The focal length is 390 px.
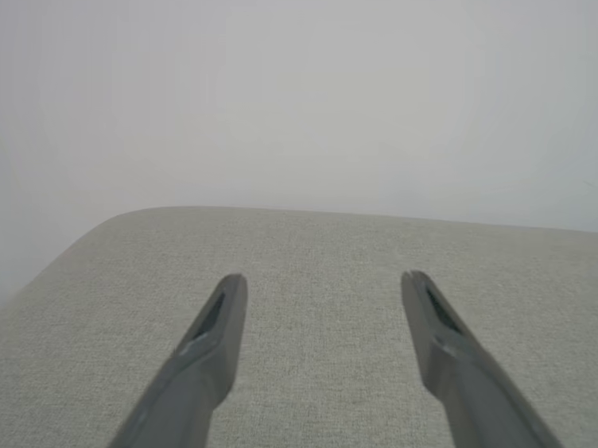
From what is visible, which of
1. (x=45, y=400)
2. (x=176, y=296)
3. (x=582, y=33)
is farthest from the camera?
(x=582, y=33)

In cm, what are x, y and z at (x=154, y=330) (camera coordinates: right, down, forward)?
(-11.4, 8.4, 31.2)

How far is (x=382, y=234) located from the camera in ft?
1.459

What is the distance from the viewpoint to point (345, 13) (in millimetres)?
562

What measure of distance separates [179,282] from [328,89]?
39.6cm

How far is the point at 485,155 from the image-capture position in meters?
0.644

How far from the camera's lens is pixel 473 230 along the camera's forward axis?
45.3 cm

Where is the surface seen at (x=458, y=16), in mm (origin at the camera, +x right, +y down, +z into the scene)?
(233, -307, 551)

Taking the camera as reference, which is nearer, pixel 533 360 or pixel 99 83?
pixel 533 360

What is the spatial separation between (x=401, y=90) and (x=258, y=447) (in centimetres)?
54.5

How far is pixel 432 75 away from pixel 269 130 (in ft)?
0.903

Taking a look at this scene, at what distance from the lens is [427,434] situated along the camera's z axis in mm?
228

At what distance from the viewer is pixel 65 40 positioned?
0.597 meters

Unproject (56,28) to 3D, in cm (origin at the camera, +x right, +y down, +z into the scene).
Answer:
(-36.3, -29.4, 58.9)

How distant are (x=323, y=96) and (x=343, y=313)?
411mm

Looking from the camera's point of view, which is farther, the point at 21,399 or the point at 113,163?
the point at 113,163

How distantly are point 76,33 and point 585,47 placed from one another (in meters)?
0.774

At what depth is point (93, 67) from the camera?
0.611 meters

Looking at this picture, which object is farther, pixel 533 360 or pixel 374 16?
pixel 374 16

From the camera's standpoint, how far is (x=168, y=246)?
432 millimetres

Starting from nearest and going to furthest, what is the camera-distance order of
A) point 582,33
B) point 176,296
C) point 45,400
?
1. point 45,400
2. point 176,296
3. point 582,33

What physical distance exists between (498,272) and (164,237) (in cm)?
36.2

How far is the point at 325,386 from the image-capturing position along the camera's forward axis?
0.258 m
